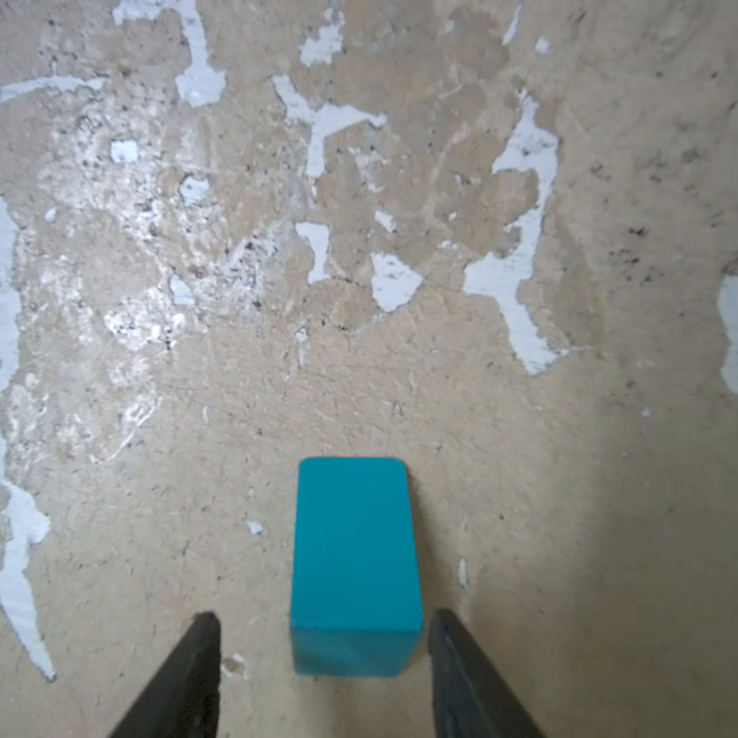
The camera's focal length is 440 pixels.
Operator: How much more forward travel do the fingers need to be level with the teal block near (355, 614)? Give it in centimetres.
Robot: About 0.6cm.
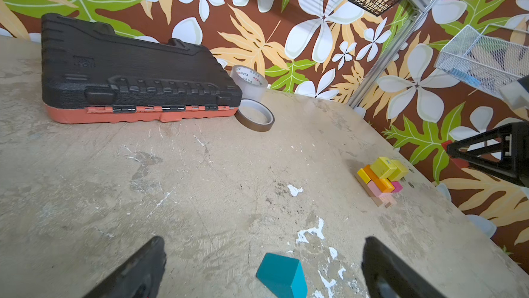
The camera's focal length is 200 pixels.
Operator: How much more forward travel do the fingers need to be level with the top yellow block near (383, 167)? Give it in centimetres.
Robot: About 25.9cm.
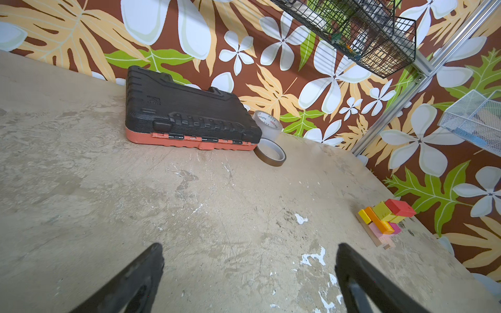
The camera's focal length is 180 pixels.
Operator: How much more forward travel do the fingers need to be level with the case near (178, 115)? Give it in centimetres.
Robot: About 24.0cm.
